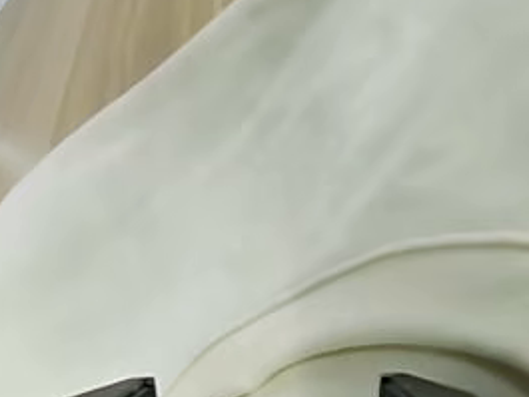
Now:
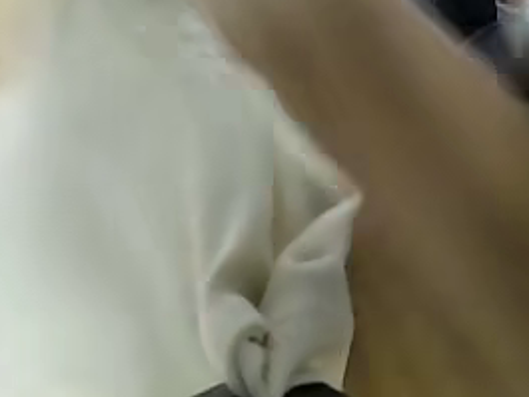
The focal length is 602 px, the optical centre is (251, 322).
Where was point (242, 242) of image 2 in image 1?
moved
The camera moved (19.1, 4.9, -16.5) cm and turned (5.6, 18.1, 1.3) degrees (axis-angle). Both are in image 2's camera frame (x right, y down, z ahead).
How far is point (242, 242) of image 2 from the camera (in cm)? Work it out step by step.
Same point in image 1: it moved, so can't triangulate
Depth ≈ 10.7 cm
